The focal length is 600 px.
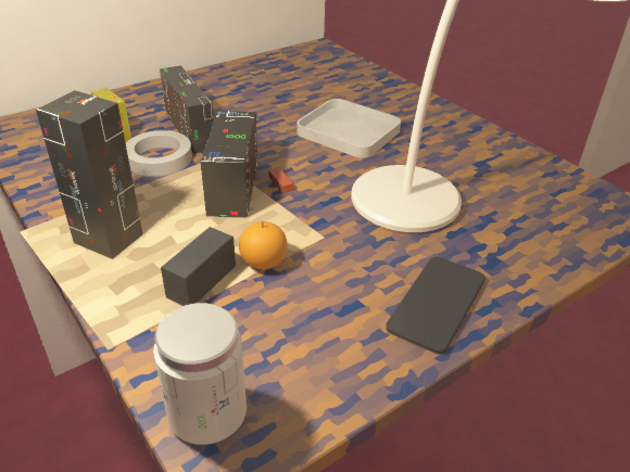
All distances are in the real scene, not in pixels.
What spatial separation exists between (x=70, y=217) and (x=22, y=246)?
1.962 feet

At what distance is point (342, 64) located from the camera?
136.4 cm

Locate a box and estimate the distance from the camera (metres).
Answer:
(91, 171), 0.730 metres

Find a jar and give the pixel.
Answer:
(201, 372)

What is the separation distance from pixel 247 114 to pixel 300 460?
1.820 feet

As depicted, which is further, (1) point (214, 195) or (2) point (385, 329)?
(1) point (214, 195)

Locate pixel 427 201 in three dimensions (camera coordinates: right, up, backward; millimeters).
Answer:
(170, 53, -915)

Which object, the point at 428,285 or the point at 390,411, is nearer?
the point at 390,411

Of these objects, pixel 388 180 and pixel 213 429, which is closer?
pixel 213 429

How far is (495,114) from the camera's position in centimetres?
280.2

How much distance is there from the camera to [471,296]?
76.8 centimetres

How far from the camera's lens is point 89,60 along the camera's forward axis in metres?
1.19

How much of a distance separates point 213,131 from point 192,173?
11.3cm

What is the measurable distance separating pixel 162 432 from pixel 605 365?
1406 mm

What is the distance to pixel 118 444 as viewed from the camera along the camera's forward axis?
1.42 meters

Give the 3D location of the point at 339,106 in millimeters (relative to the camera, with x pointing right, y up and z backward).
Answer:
(48, 254, -1184)

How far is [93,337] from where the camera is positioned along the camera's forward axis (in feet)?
2.32

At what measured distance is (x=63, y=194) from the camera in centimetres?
78.7

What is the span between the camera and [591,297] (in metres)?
1.85
